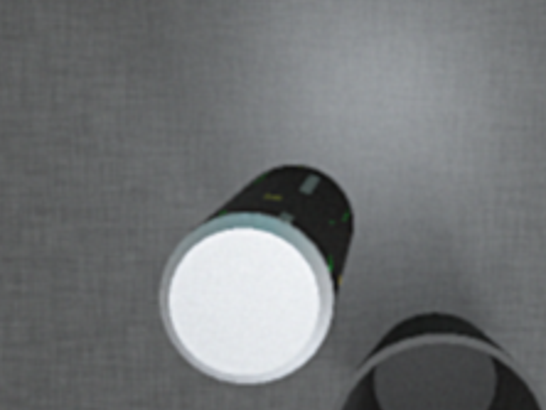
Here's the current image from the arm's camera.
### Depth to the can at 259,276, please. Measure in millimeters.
It's about 290 millimeters away.

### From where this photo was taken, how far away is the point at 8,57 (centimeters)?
Approximately 42.8 centimeters.

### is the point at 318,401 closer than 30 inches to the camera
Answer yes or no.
yes

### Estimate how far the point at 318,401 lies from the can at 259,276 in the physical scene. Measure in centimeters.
About 16.2 centimeters.

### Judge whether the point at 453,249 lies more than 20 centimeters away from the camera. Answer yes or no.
yes

